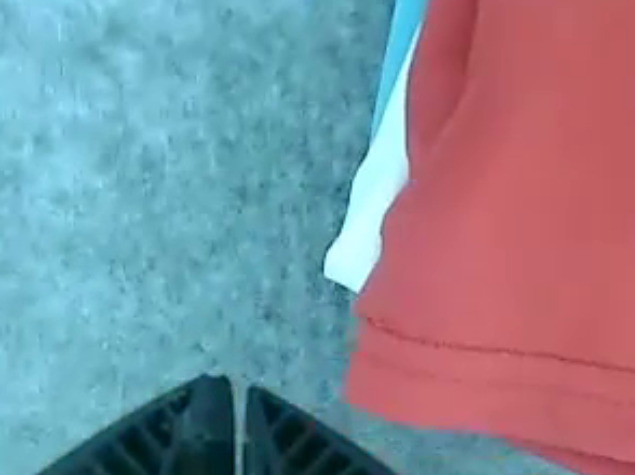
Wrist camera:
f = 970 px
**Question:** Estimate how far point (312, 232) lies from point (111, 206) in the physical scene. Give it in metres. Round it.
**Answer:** 0.05 m

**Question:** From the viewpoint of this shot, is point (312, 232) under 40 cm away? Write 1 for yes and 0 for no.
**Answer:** 1

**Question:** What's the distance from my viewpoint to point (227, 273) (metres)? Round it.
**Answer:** 0.26 m

